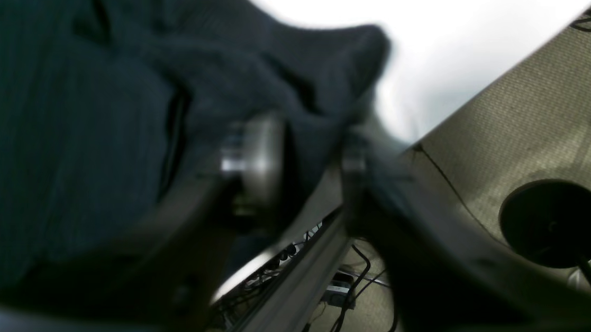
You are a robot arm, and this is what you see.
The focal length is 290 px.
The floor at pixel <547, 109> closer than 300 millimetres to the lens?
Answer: No.
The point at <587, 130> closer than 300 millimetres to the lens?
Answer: No.
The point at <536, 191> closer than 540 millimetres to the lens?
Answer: No.
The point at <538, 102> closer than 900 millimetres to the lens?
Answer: Yes.
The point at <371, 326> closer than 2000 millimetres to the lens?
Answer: Yes.
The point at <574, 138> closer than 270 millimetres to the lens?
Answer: No.
